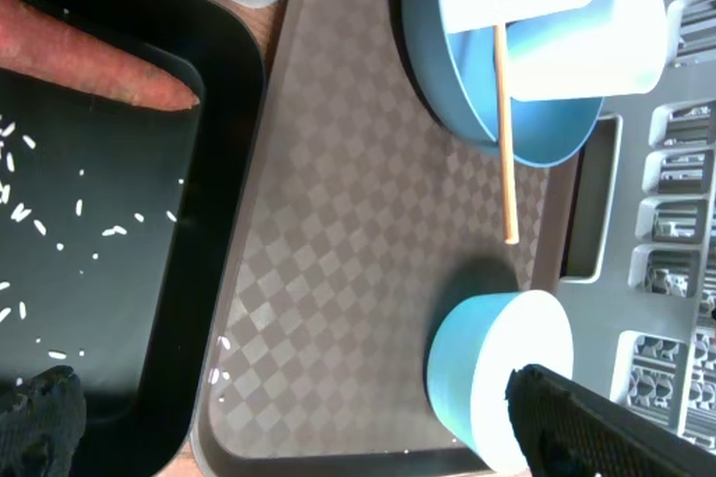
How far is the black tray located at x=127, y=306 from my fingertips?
~0.122 meters
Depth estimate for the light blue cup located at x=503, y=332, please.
~0.274 meters
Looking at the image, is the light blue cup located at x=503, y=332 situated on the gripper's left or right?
Right
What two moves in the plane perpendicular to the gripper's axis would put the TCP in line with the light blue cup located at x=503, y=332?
Right: 0.128 meters; down: 0.105 meters
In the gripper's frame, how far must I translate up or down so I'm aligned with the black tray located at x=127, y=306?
Down: 0.043 meters
